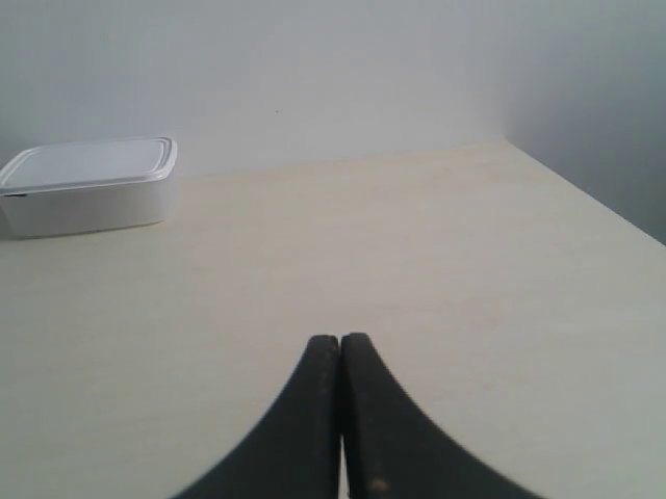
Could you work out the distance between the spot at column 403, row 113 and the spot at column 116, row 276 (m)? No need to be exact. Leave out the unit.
0.43
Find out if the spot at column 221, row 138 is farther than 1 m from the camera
No
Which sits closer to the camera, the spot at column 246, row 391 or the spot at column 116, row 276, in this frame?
spot at column 246, row 391
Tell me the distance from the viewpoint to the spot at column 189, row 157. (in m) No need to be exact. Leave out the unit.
0.69
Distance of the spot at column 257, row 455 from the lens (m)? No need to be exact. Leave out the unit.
0.07
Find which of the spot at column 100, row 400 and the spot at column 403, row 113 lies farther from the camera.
spot at column 403, row 113
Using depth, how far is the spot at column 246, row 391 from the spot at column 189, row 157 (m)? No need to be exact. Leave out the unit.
0.41
